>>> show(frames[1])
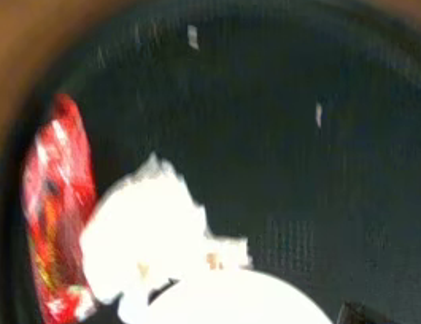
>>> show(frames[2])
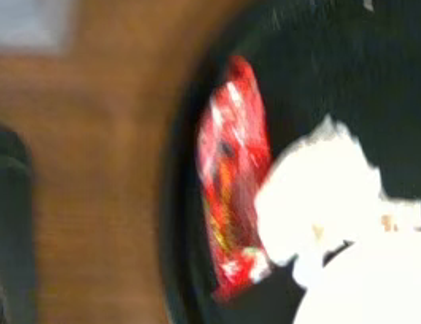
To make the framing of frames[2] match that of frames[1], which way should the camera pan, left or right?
Right.
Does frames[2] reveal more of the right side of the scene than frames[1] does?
No.
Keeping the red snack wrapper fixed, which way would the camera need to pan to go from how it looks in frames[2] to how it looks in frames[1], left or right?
Right.
